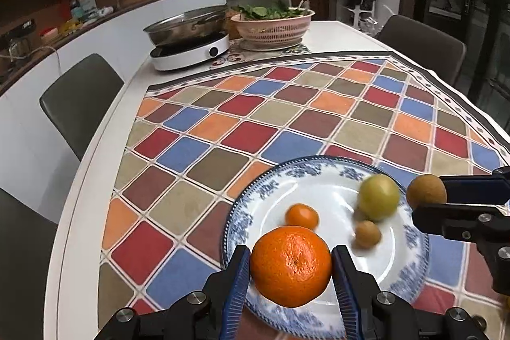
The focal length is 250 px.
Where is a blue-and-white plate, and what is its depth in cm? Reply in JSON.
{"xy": [253, 193], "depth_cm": 28.3}
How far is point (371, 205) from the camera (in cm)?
24.3
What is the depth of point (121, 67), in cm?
136.9
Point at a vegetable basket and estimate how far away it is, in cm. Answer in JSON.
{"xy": [271, 27], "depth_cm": 55.0}
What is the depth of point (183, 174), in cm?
32.6
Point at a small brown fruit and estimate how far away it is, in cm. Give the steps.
Location: (368, 233)
Opposite edges: (365, 249), (369, 220)
Size in pixels = √((369 - 365)² + (249 - 220)²) = 29 px
True size ≈ 2.9 cm
Depth = focal length · true size / size in pixels = 250 · 2.9 / 29 = 25.0 cm
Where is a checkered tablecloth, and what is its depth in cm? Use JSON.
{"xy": [293, 124], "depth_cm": 38.7}
